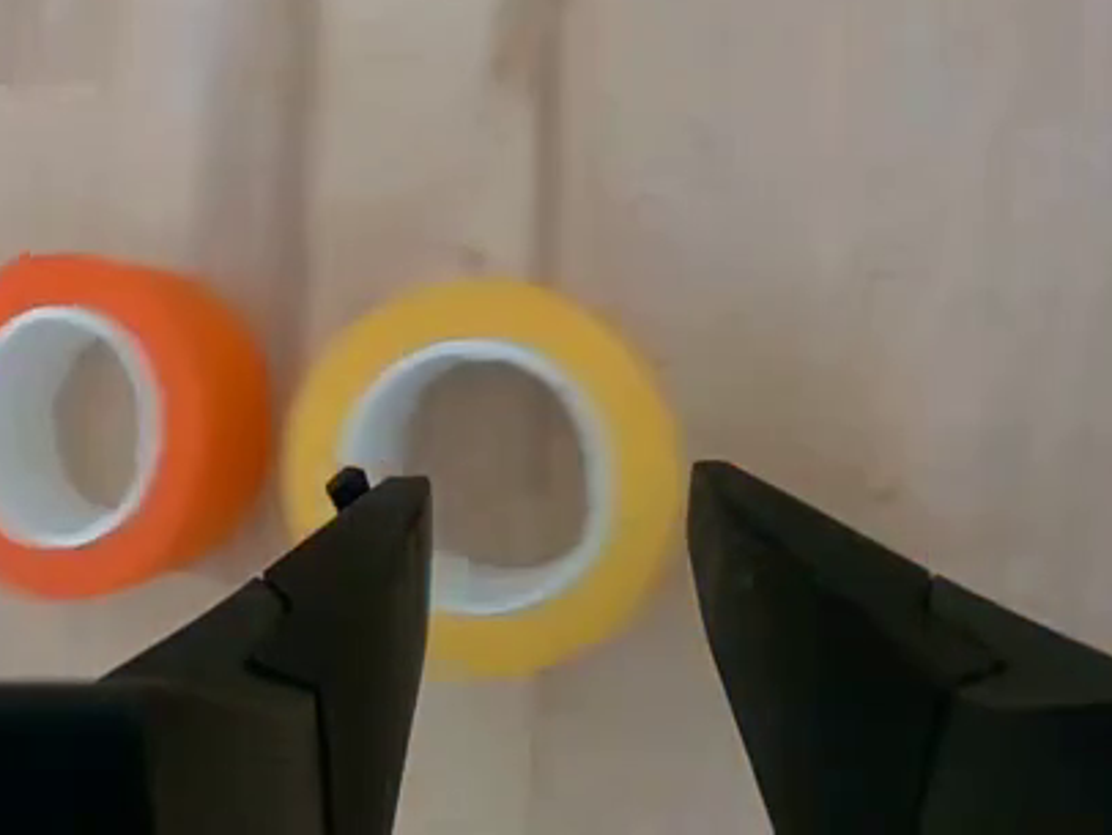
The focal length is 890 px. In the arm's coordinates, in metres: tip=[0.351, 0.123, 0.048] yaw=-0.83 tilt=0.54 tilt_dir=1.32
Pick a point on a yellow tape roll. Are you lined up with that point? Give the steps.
Yellow tape roll: at (483, 477)
Spot straight below the gripper: (590, 487)
Error right in the picture ≈ -0.023 m
Error up in the picture ≈ 0.000 m
Picture right, in the arm's axes = (cos(yaw), sin(yaw)) = (cos(-0.83), sin(-0.83)) = (0.675, -0.738)
Picture up, in the arm's axes = (-sin(yaw), cos(yaw)) = (0.738, 0.675)
Move = error right × picture right + error up × picture up = -0.023 × (0.675, -0.738) + 0.000 × (0.738, 0.675) = (-0.016, 0.017) m
Goal = tip + move = (0.351, 0.123) + (-0.016, 0.017) = (0.335, 0.140) m
Distance to move = √((-0.016)² + 0.017²) = 0.023 m
Lined up (within 0.02 m)? 0.023 ≥ 0.02, so no
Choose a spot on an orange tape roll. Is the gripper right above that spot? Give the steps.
Orange tape roll: at (97, 422)
Spot straight below the gripper: (590, 487)
Error right in the picture ≈ -0.105 m
Error up in the picture ≈ 0.009 m
Picture right, in the arm's axes = (cos(yaw), sin(yaw)) = (cos(-0.83), sin(-0.83)) = (0.675, -0.738)
Picture up, in the arm's axes = (-sin(yaw), cos(yaw)) = (0.738, 0.675)
Move = error right × picture right + error up × picture up = -0.105 × (0.675, -0.738) + 0.009 × (0.738, 0.675) = (-0.064, 0.084) m
Goal = tip + move = (0.351, 0.123) + (-0.064, 0.084) = (0.287, 0.207) m
Distance to move = √((-0.064)² + 0.084²) = 0.106 m
Lined up (within 0.02 m)? 0.106 ≥ 0.02, so no
